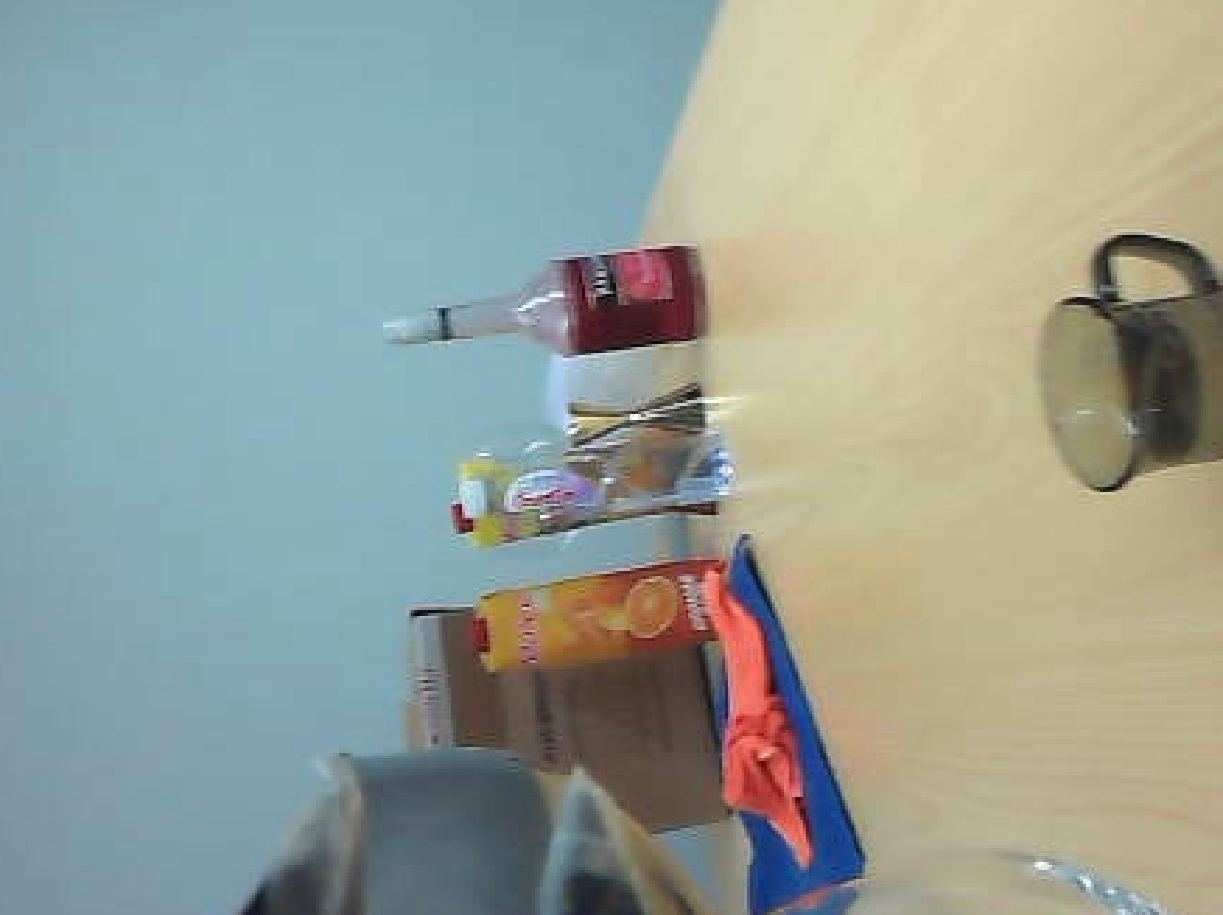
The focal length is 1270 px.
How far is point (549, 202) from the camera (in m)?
2.54
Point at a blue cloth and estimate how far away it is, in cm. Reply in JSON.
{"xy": [776, 860], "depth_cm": 114.0}
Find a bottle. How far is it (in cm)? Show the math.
Location: (608, 300)
Edges: (384, 330), (700, 290)
Apparent span = sqrt((700 - 384)^2 + (330 - 290)^2) = 319 px
Physical span ≈ 28.9 cm
Depth = focal length * physical span / apparent span = 1270 * 28.9 / 319 = 115.1 cm
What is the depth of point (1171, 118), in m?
0.43
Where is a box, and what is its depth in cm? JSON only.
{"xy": [628, 720], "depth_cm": 134.3}
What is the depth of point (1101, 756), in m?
0.53
